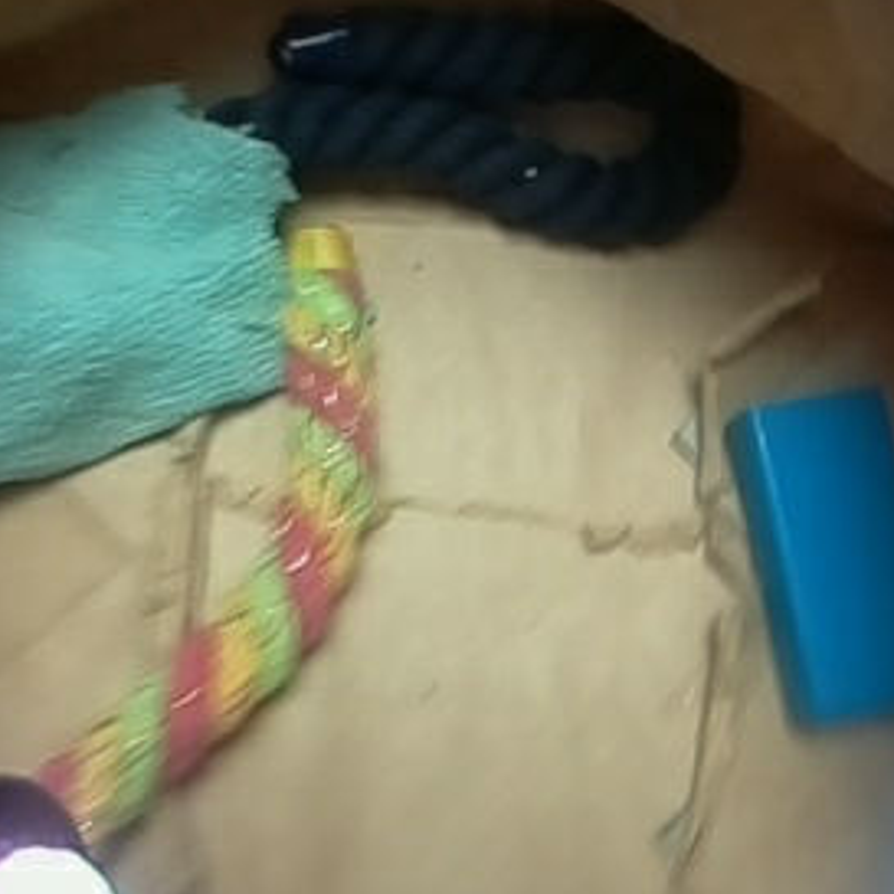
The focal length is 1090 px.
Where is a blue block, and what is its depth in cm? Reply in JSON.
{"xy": [817, 460], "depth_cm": 21.4}
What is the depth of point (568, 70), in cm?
22.1
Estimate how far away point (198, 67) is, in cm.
21.8
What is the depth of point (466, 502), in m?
0.225
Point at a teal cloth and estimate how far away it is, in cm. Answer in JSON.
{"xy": [60, 289], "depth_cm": 19.7}
